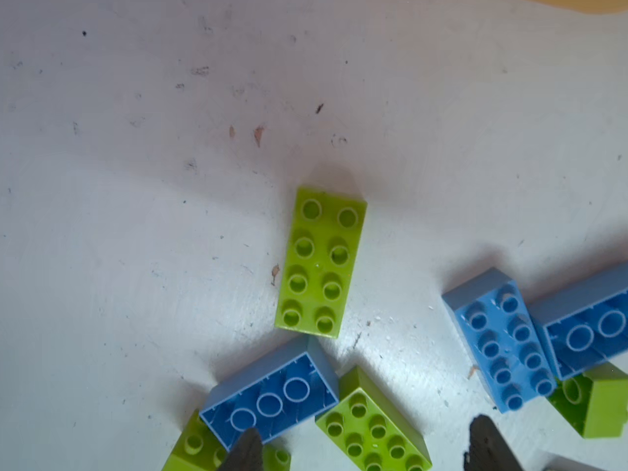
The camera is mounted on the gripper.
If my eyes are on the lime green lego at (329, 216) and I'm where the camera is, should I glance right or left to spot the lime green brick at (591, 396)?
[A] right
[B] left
[A]
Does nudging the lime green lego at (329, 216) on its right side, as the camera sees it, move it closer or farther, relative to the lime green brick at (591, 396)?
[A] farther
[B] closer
[A]
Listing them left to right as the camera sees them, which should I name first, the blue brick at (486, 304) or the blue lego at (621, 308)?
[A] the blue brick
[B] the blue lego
[A]
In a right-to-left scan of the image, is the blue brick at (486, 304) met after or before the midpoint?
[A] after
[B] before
[B]
